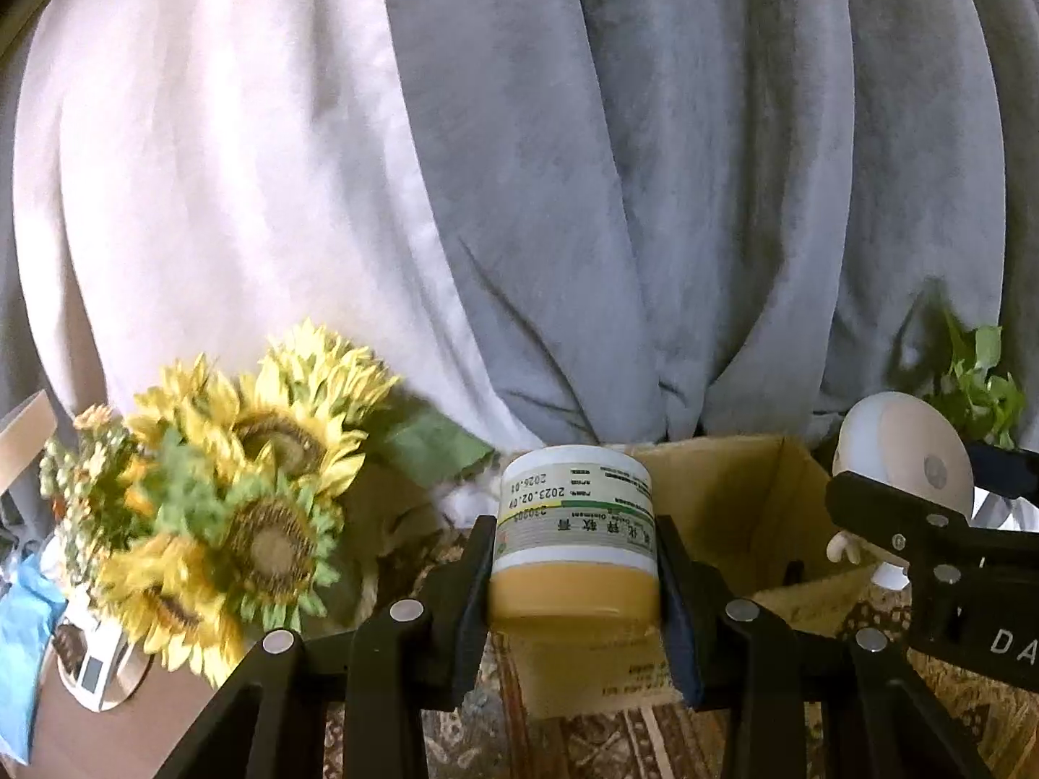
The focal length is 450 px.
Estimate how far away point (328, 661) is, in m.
0.062
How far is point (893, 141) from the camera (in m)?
0.252
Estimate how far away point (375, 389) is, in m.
0.246
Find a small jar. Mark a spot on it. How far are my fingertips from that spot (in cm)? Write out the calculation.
Where the fingertips would meet: at (572, 530), depth ~ 13.1 cm
Small jar: at (576, 561), depth ~ 8.4 cm
Forward = object depth - fingertip depth = 8.4 - 13.1 = -4.7 cm
Right of the fingertips ~ 0.1 cm
Down from the fingertips ~ -0.6 cm
Distance = sqrt(forward**2 + right**2 + down**2) = sqrt((-4.7)**2 + 0.1**2 + (-0.6)**2) = 4.7 cm
